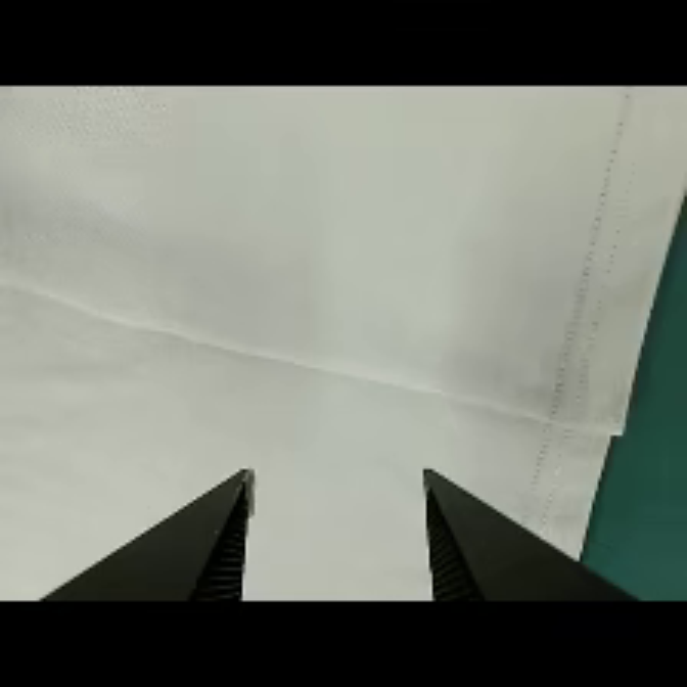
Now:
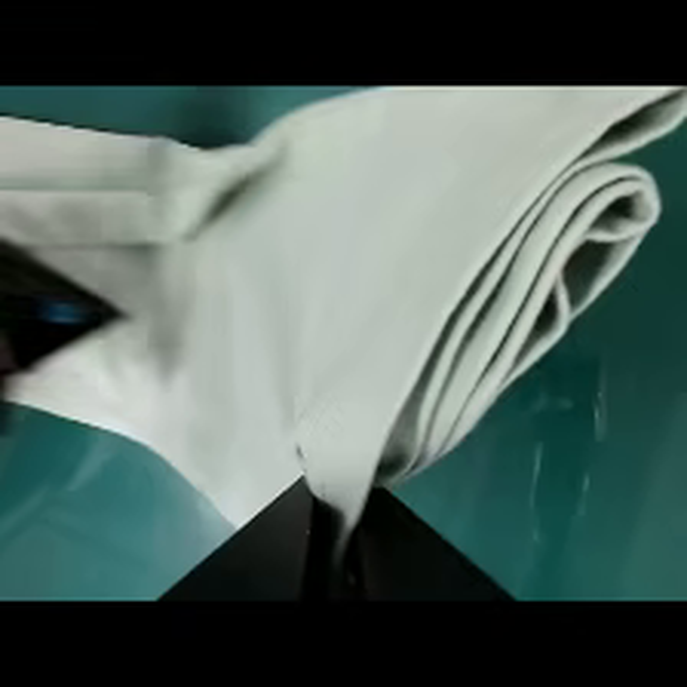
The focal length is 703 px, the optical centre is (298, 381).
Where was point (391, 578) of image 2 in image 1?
on the gripper
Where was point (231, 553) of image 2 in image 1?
on the gripper
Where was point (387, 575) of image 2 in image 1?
on the gripper
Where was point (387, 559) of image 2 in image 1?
on the gripper
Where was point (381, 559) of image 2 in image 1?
on the gripper
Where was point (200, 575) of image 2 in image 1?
on the gripper
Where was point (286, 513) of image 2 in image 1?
on the gripper
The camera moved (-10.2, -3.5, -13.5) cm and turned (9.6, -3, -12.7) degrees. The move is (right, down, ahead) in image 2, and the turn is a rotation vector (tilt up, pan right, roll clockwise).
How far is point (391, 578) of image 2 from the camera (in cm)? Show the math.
Same point in image 1: it moves with the camera, so can't triangulate
Depth by eye ≈ 11.5 cm
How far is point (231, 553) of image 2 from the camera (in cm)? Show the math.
Same point in image 1: it moves with the camera, so can't triangulate
Depth by eye ≈ 12.1 cm
